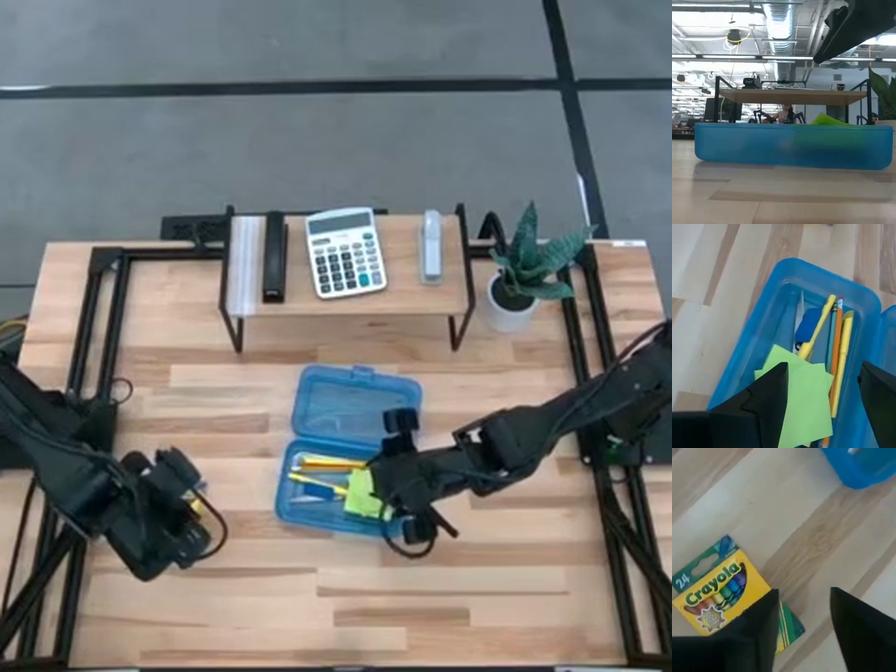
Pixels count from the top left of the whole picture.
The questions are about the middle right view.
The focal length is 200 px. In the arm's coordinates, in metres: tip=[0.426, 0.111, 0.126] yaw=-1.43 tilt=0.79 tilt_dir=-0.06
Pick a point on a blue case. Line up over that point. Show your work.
Blue case: at (758, 336)
Going straight down, the gripper lands at: (796, 395)
Gap right in the picture ≈ -0.041 m
Gap up in the picture ≈ 0.070 m
Picture right, in the arm's axes = (cos(yaw), sin(yaw)) = (cos(-1.43), sin(-1.43)) = (0.140, -0.990)
Picture up, in the arm's axes = (-sin(yaw), cos(yaw)) = (0.990, 0.140)
Move = gap right * picture right + gap up * picture up = -0.041 * (0.140, -0.990) + 0.070 * (0.990, 0.140) = (0.064, 0.050) m
Target = tip + move = (0.426, 0.111) + (0.064, 0.050) = (0.490, 0.161) m
Length of the move = sqrt(0.064^2 + 0.050^2) = 0.081 m
Lined up already (within 0.02 m)? 0.081 >= 0.02, so no
